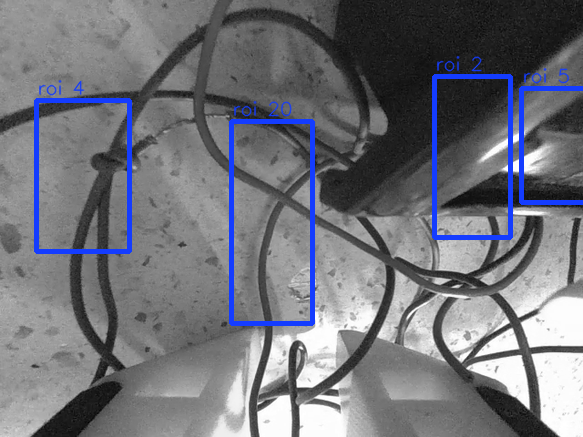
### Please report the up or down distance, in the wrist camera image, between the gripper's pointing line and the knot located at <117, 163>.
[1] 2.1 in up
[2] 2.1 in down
1

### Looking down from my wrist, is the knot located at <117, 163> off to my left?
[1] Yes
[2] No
1

